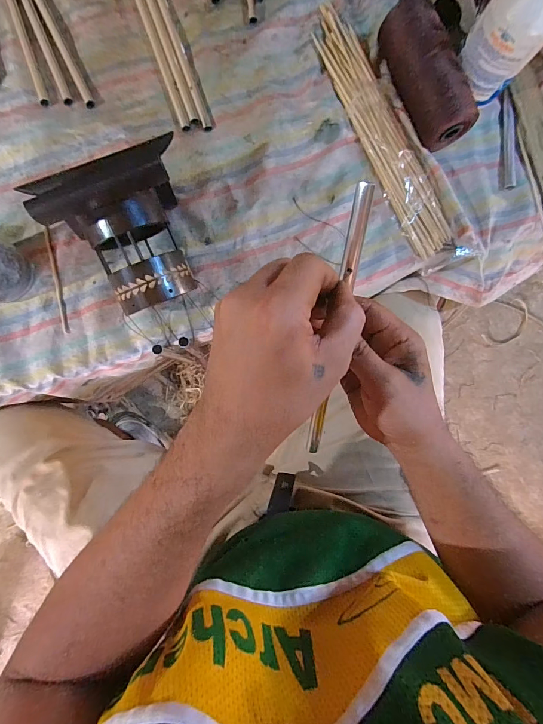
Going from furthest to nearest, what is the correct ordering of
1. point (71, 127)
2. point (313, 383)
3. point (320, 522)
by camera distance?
point (71, 127)
point (320, 522)
point (313, 383)

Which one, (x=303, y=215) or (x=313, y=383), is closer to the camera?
(x=313, y=383)

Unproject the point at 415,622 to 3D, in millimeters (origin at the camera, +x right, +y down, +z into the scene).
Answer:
(87, 158, 220)

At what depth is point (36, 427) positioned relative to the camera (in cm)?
45.3

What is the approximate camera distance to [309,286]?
19.1cm

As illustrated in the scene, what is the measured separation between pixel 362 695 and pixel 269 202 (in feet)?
1.467

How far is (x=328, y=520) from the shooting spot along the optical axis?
0.380 meters

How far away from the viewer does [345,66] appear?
439 mm

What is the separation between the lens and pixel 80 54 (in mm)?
428

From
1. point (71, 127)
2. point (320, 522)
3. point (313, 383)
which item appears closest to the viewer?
point (313, 383)

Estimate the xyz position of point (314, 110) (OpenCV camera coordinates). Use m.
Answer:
(0.053, -0.310, 0.438)

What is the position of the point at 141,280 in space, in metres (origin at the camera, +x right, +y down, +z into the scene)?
(-0.124, -0.078, 0.342)

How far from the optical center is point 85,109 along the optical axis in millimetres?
423

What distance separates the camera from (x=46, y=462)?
1.414ft

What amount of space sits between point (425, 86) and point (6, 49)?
498 millimetres

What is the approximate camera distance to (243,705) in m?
0.204

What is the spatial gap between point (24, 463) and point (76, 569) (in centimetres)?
23.9

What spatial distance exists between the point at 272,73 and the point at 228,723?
597 millimetres

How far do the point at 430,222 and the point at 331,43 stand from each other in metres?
0.253

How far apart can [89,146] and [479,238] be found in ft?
1.595

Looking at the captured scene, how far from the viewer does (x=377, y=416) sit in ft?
0.885

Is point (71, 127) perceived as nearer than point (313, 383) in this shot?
No

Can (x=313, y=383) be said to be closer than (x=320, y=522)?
Yes
